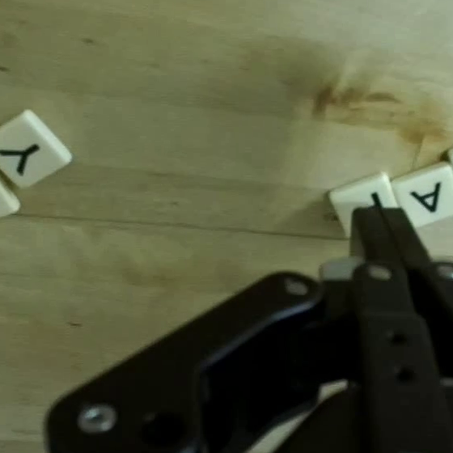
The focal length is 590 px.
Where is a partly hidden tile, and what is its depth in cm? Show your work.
Position in the image: (357, 196)
Opposite edges: (336, 214), (392, 186)
Apparent size = sqrt((392 - 336)^2 + (214 - 186)^2) = 63 px
Actual size ≈ 1.9 cm
Distance from the camera = focal length * actual size / apparent size = 590 * 1.9 / 63 = 17.8 cm
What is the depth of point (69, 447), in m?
0.080
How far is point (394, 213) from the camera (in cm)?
16.2
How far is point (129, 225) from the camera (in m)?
0.189
